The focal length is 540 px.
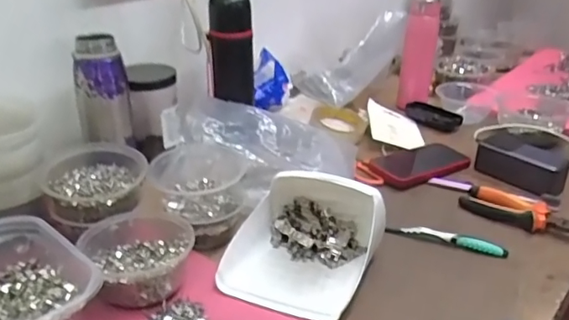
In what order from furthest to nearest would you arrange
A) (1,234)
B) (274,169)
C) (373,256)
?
(274,169), (373,256), (1,234)

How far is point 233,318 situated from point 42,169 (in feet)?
0.973

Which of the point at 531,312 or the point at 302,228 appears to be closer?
the point at 531,312

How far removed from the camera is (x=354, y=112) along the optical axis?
0.982 metres

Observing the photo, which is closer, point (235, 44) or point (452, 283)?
point (452, 283)

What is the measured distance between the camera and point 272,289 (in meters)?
0.580

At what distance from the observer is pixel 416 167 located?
90.3cm

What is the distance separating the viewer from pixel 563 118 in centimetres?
103.4

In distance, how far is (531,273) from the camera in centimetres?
62.3

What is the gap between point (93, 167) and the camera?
66.1cm

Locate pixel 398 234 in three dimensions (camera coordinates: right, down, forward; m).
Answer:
(0.145, 0.096, 0.684)

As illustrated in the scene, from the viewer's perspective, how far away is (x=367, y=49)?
1075 mm

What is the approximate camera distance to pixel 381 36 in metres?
1.086

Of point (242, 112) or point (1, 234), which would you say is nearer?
point (1, 234)

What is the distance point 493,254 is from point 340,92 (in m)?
0.433

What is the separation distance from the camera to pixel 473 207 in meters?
0.739

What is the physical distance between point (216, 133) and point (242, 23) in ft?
0.642

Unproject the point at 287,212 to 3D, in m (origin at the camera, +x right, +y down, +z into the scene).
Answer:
(0.004, 0.068, 0.689)

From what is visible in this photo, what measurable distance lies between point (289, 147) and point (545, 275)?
14.79 inches

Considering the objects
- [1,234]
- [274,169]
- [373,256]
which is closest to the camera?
[1,234]

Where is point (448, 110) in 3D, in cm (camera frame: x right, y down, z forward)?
(31.5, -9.5, 103.1)

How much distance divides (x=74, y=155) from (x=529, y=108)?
0.798m

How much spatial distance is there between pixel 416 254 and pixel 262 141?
0.885 feet
